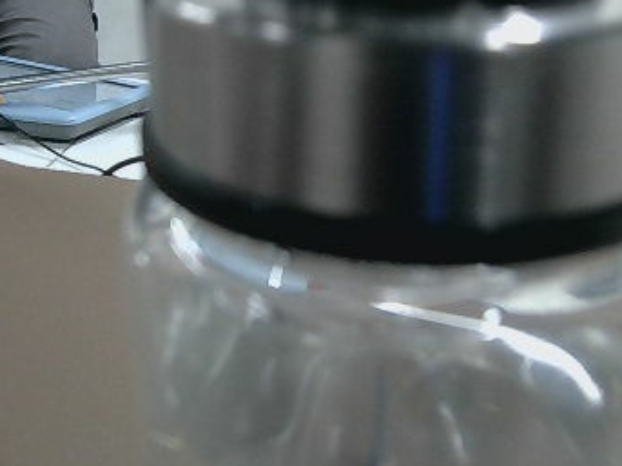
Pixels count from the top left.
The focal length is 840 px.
**Question:** Can you measure the surface at x=155, y=396 to the surface at x=42, y=93? [millimetres] Digits only.
**Answer:** 801

**Question:** Guess how far the surface at x=167, y=165 is from the lens. [millimetres] Digits only.
**Answer:** 374

**Question:** What's the depth to the surface at x=106, y=223? [millimetres] Digits only.
**Answer:** 568

**Question:** Tell me the distance between the camera and the surface at x=155, y=396. [millimetres] Digits only.
**Answer:** 341

**Question:** Guess how far the surface at x=164, y=111 is from the lens. [millimetres] Digits only.
**Answer:** 374

**Question:** What is the depth value of the surface at x=100, y=109? [millimetres] Digits only.
**Answer:** 1038

**Question:** Distance of the surface at x=42, y=93 from the lens? [millimetres] Digits only.
**Answer:** 1052

